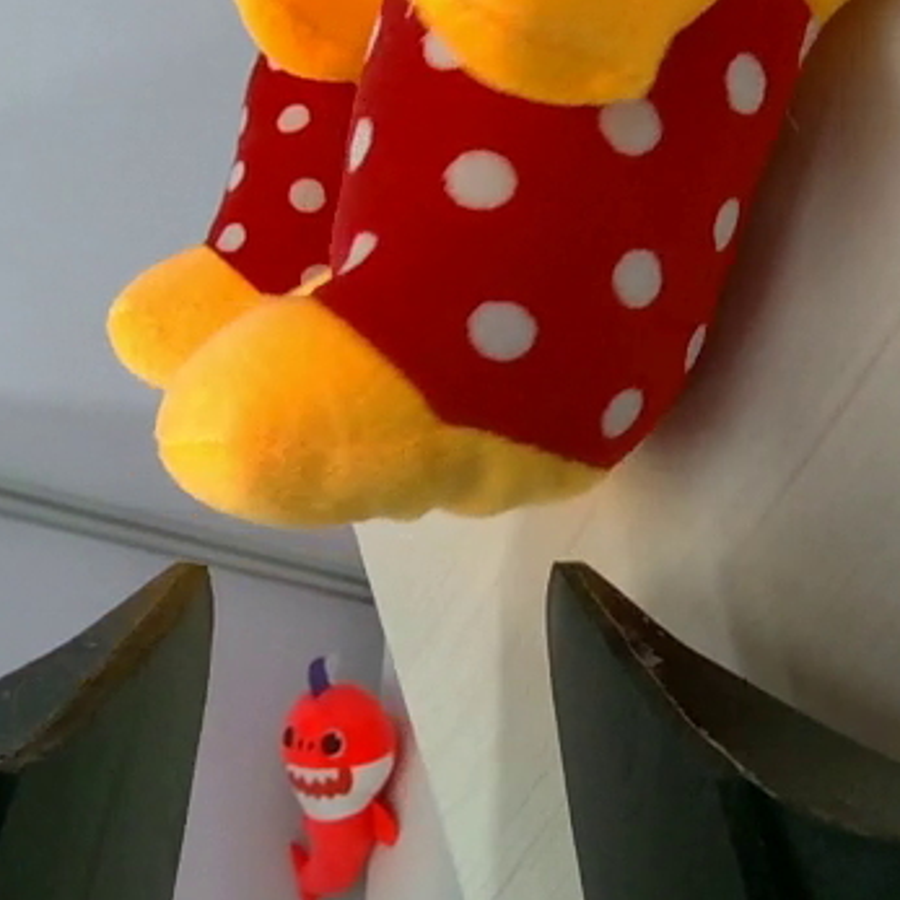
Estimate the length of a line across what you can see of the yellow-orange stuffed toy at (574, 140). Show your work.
Physical span ≈ 5.7 cm
Opposite edges: (379, 32), (737, 232)
Span in the image = √((737 − 379)² + (232 − 32)²) = 410 px
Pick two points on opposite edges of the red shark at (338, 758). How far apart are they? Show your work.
Physical span ≈ 19.1 cm
Opposite edges: (336, 685), (342, 890)
Span in the image = √((342 − 336)² + (890 − 685)²) = 205 px
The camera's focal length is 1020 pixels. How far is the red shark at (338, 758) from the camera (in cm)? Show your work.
Distance from the camera = focal length × physical span ÷ span in the image = 1020 × 19.1 ÷ 205 = 95.0 cm
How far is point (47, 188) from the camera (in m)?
0.63
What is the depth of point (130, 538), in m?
1.04
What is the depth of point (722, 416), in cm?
15.9
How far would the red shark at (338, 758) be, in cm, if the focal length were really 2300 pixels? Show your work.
Distance from the camera = focal length × physical span ÷ span in the image = 2300 × 19.1 ÷ 205 = 214.3 cm
